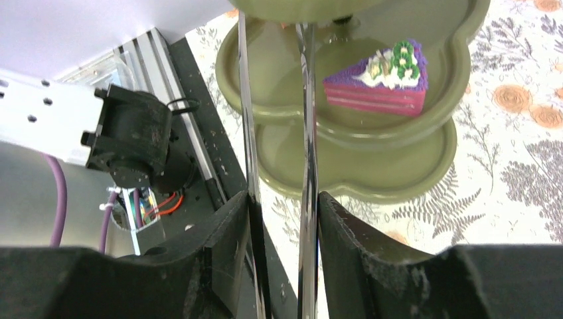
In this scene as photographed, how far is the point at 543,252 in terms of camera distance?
33 mm

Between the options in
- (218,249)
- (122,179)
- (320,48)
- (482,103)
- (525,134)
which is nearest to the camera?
(218,249)

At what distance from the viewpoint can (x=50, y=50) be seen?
0.490m

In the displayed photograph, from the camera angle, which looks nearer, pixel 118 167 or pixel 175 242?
pixel 175 242

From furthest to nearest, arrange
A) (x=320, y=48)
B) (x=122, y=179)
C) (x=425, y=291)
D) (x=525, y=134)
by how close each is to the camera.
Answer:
(x=525, y=134) > (x=122, y=179) > (x=320, y=48) > (x=425, y=291)

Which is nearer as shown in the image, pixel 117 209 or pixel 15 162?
pixel 117 209

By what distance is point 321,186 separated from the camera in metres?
0.341

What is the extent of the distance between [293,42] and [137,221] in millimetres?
303

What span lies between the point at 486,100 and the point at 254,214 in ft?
1.159

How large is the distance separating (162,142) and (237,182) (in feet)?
0.397

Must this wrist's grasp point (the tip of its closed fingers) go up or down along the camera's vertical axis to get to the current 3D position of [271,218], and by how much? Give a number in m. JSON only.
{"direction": "down", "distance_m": 0.050}

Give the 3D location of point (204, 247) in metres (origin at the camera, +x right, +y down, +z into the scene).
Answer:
(-0.022, 0.023, 0.078)

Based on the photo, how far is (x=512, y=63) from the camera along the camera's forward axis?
1.179 feet

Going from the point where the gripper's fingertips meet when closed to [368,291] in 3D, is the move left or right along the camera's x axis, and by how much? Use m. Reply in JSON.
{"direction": "right", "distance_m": 0.017}

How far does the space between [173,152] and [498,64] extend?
16.65 inches

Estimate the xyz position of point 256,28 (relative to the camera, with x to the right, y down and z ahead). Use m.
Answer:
(-0.028, -0.136, 0.290)

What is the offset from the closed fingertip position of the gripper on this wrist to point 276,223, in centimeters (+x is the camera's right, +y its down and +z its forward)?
(-0.8, 5.4, 19.5)

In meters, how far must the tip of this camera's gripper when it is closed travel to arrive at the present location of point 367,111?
0.111

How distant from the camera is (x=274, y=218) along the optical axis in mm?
347

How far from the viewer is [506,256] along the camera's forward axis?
0.108 ft

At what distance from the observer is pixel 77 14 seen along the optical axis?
1.519 feet

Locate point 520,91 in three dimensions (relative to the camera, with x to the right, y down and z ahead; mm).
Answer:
(286, -86, 343)

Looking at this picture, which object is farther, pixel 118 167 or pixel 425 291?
pixel 118 167

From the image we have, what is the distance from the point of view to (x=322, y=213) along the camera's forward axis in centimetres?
11.8

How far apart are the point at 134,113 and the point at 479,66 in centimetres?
41.2

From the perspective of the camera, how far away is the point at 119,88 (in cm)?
26.8

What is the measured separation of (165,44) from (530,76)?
568 millimetres
